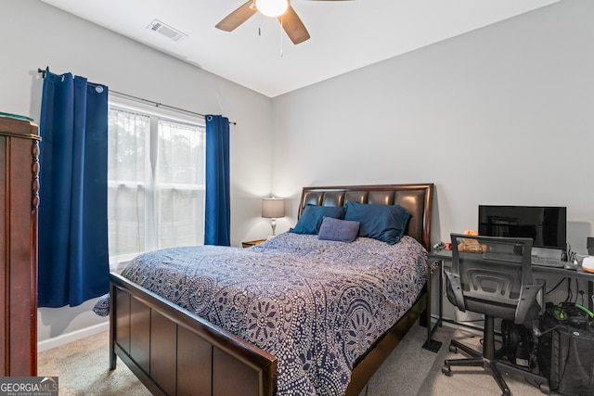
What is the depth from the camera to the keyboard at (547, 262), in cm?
193.6
